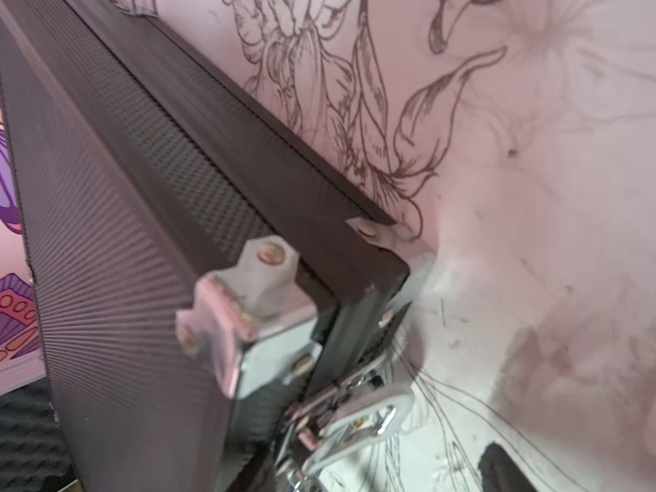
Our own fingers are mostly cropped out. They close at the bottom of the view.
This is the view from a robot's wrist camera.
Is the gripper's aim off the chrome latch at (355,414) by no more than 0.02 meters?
Yes
